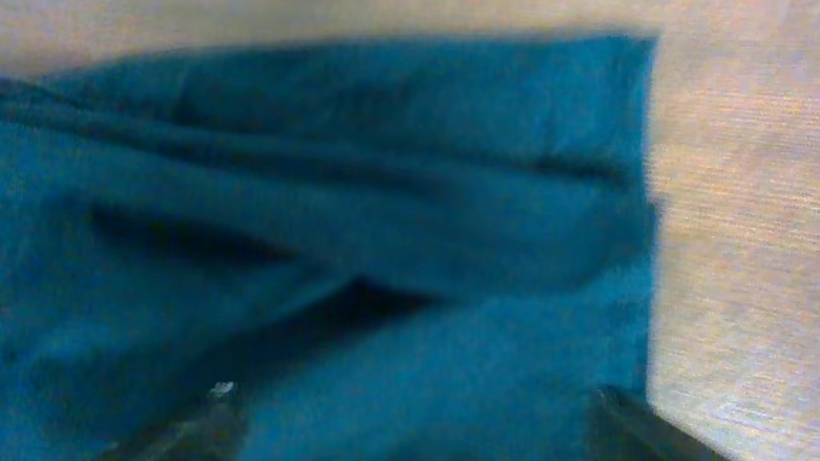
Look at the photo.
For alignment with the fabric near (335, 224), is a rightward move of the end effector required?
No
Approach-axis distance from fingertips to the fabric, please. Use cm. A rough figure will do. Tell me briefly.
Estimated 11 centimeters.
